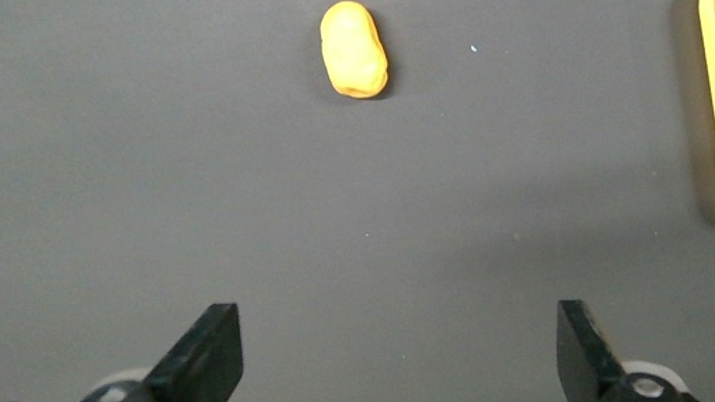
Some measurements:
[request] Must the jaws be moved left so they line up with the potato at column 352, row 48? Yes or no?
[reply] yes
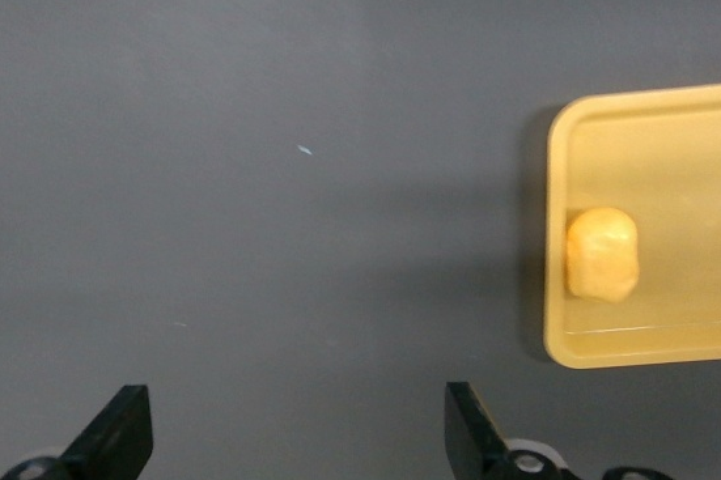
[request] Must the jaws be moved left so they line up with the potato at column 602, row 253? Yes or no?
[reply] no
